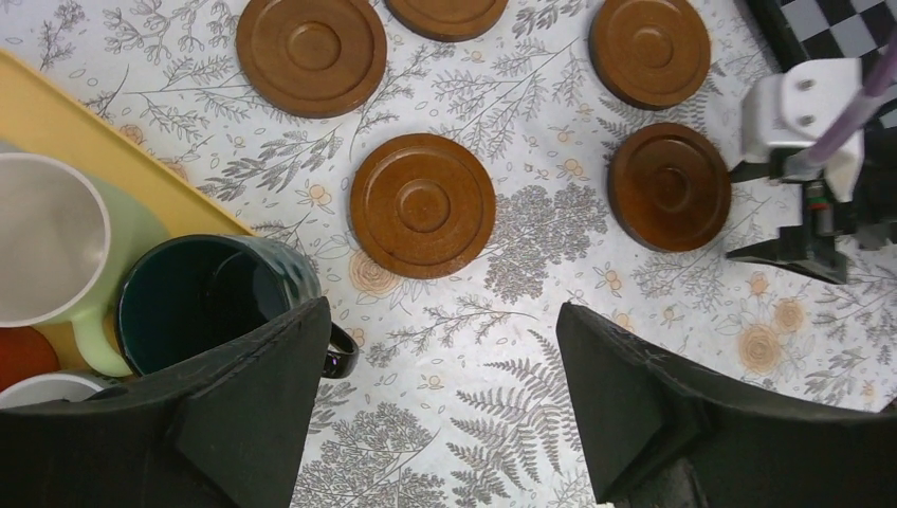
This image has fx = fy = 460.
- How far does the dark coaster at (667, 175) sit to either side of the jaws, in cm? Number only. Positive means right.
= 18.4
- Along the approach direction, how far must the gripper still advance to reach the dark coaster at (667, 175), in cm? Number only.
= 21.7
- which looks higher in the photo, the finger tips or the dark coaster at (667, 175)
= the dark coaster at (667, 175)
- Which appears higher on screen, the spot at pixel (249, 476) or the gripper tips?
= the gripper tips
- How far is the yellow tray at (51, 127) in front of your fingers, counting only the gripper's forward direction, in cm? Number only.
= 18.7
